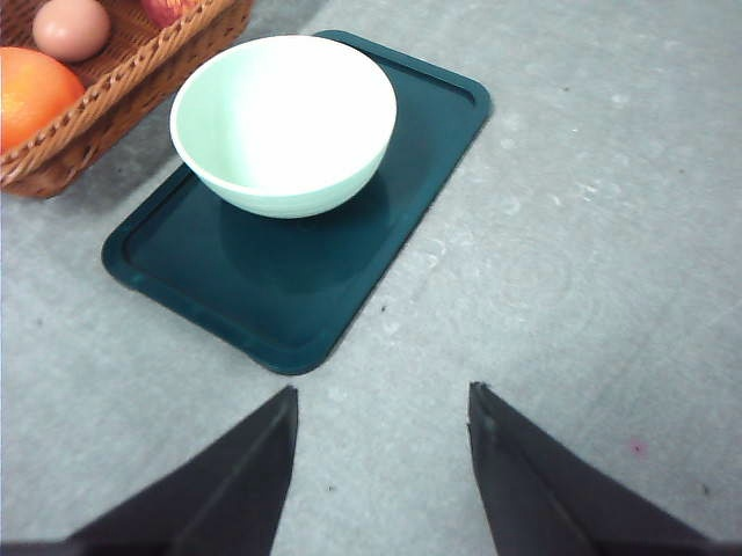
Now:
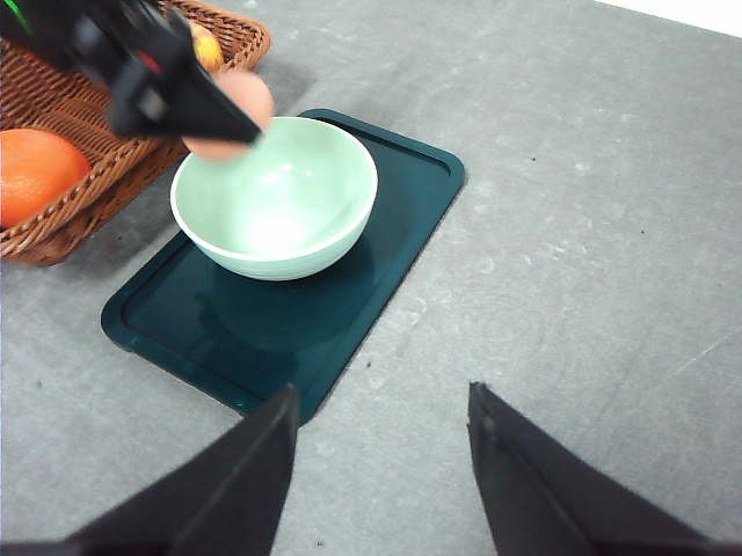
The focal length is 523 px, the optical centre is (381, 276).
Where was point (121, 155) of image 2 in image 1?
[116, 78]
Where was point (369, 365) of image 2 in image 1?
[383, 309]
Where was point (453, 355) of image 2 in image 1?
[473, 300]
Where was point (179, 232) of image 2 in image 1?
[181, 164]
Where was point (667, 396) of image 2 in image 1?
[700, 348]
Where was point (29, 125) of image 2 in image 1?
[22, 47]
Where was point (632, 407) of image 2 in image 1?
[662, 358]
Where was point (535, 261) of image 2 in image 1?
[564, 201]
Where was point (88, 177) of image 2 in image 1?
[81, 101]
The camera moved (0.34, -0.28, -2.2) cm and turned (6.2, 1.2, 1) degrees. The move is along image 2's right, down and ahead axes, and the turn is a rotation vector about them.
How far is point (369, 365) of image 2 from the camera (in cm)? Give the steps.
Match in image 1: (383, 309)
Lens distortion: small
Without the rotation = (383, 309) rotated by (-6.2, -1.2, -1) degrees = (373, 366)
Disparity in x = 373 - 369 = 4 px, too small to triangulate
Estimated depth ~ 34.0 cm
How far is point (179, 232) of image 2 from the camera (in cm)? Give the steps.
Match in image 1: (181, 164)
Lens distortion: small
Without the rotation = (181, 164) rotated by (-6.2, -1.2, -1) degrees = (170, 225)
Disparity in x = 170 - 179 = -9 px, too small to triangulate
Estimated depth ~ 39.9 cm
